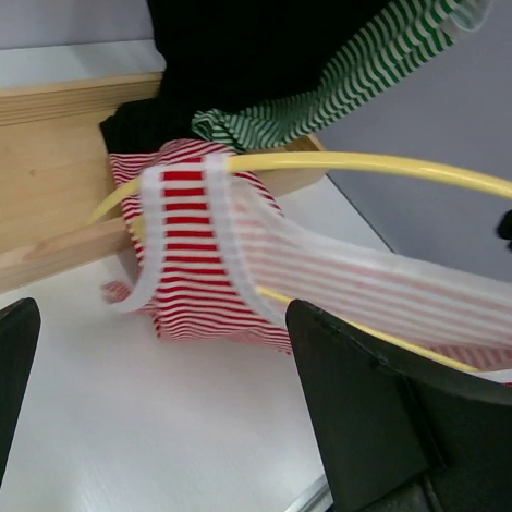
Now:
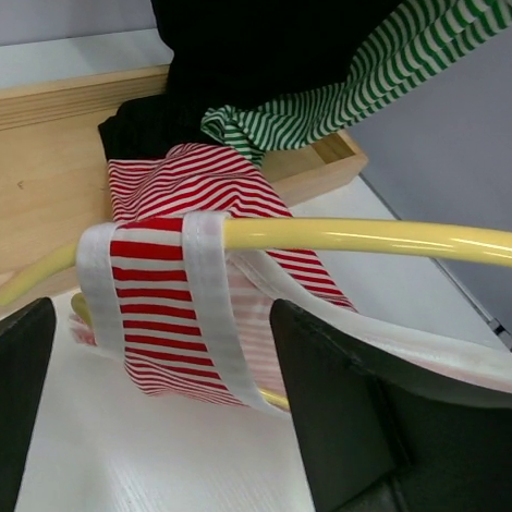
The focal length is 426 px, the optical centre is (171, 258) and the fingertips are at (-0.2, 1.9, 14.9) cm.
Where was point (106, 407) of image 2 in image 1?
[125, 362]
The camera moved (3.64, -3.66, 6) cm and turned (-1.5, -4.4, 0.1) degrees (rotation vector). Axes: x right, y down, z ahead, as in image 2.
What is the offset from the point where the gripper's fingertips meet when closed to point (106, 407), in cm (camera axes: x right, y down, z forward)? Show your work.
Match in image 1: (125, 362)
Lens distortion: small
Without the rotation = (125, 362) rotated by (1.5, 4.4, -0.1) degrees = (158, 350)
Shift in y = 350 - 407 = -57 px
Pixels from centre = 350 - 258 = 92 px
Depth = (focal length × move down - pixels from centre × move ahead) / shift = (426 × (-3.66) - 92 × 6) / (-57) = (-1559.16 - 552) / (-57) = -2111.16 / (-57) = 37.0 cm
Right of the camera = (x - centre x) × depth / focal length = (106 - 171) × 37.0 / 426 = -5.6 cm
Down from the camera = (y - centre y) × depth / focal length = (407 - 258) × 37.0 / 426 = 12.9 cm
Offset = (right, down, depth) - fingertips = (-5.6, 12.9, 37.0) - (-0.2, 1.9, 14.9) = (-5.4, 11.0, 22.1) cm
Between the fingers? no
